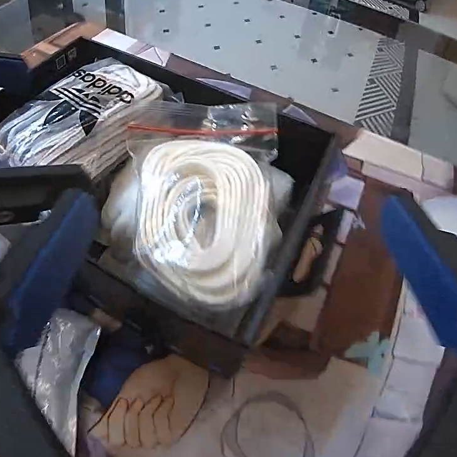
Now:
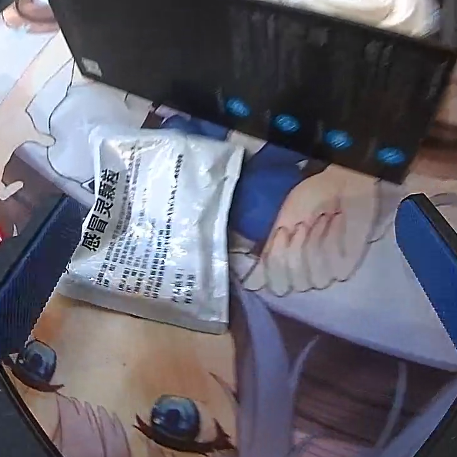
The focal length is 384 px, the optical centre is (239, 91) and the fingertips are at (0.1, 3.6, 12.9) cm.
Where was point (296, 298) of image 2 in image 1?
[128, 450]
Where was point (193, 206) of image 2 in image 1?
[54, 370]
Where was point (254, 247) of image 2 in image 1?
[100, 407]
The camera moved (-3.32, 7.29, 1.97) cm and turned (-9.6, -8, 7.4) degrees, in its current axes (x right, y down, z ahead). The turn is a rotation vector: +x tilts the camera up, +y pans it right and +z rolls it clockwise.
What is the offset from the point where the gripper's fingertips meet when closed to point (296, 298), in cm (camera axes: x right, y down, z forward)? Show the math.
In image 1: (128, 450)
Lens distortion: too large to triangulate
Estimated depth ≈ 12.0 cm
Right of the camera ≈ 2.0 cm
Down from the camera ≈ 7.3 cm
From the fingertips = (right, down, depth) − fingertips = (2.0, 7.3, 12.0) − (0.1, 3.6, 12.9) = (1.9, 3.7, -0.9) cm
Between the fingers? no
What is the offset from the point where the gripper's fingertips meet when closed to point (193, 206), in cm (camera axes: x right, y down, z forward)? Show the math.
In image 1: (54, 370)
Lens distortion: too large to triangulate
Estimated depth ≈ 14.1 cm
Right of the camera ≈ -1.7 cm
Down from the camera ≈ 4.4 cm
From the fingertips = (right, down, depth) − fingertips = (-1.7, 4.4, 14.1) − (0.1, 3.6, 12.9) = (-1.8, 0.8, 1.2) cm
Between the fingers? maybe
